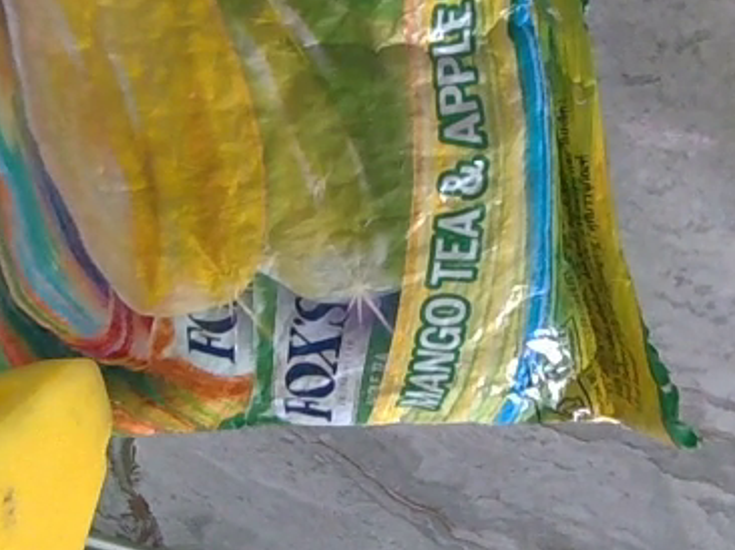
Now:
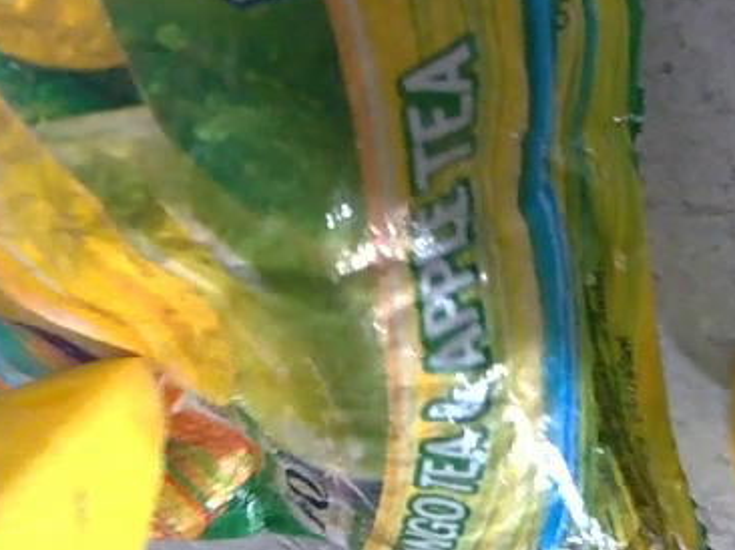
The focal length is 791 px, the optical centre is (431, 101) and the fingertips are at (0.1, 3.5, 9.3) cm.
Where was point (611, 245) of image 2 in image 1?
[571, 83]
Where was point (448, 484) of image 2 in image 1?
[454, 273]
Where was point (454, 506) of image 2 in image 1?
[458, 305]
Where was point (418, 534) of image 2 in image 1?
[427, 352]
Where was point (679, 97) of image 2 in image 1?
out of view
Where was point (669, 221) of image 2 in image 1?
[613, 91]
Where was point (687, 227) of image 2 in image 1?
[626, 95]
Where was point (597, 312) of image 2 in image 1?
[561, 136]
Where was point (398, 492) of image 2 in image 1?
[413, 298]
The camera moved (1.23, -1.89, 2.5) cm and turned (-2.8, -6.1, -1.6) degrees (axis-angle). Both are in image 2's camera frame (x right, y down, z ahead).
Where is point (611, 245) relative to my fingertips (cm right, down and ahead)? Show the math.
In image 1: (571, 83)
Lens distortion: small
With the camera's turn undone = (571, 83) rotated by (2.8, 6.1, 1.6) degrees = (661, 49)
Shift in y = 49 - 245 = -196 px
Pixels from centre = 49 - 101 = -52 px
Depth = (focal length * move down - pixels from centre * move ahead) / shift = (791 * (-1.89) - (-52) * 2.5) / (-196) = (-1494.99 - (-130)) / (-196) = -1364.99 / (-196) = 7.0 cm
Right of the camera = (x - centre x) * depth / focal length = (611 - 431) * 7.0 / 791 = 1.6 cm
Down from the camera = (y - centre y) * depth / focal length = (245 - 101) * 7.0 / 791 = 1.3 cm
Offset = (right, down, depth) - fingertips = (1.6, 1.3, 7.0) - (0.1, 3.5, 9.3) = (1.5, -2.2, -2.3) cm
Is that point where the fingertips would close? no
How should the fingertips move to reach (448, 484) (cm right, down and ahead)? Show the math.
In image 1: (454, 273)
Lens distortion: small
With the camera's turn undone = (454, 273) rotated by (2.8, 6.1, 1.6) degrees = (534, 236)
Shift in y = 236 - 484 = -248 px
Pixels from centre = 236 - 101 = 135 px
Depth = (focal length * move down - pixels from centre * move ahead) / shift = (791 * (-1.89) - 135 * 2.5) / (-248) = (-1494.99 - 337.5) / (-248) = -1832.49 / (-248) = 7.4 cm
Right of the camera = (x - centre x) * depth / focal length = (448 - 431) * 7.4 / 791 = 0.2 cm
Down from the camera = (y - centre y) * depth / focal length = (484 - 101) * 7.4 / 791 = 3.6 cm
Offset = (right, down, depth) - fingertips = (0.2, 3.6, 7.4) - (0.1, 3.5, 9.3) = (0.1, 0.1, -1.9) cm
Is that point where the fingertips would close? yes
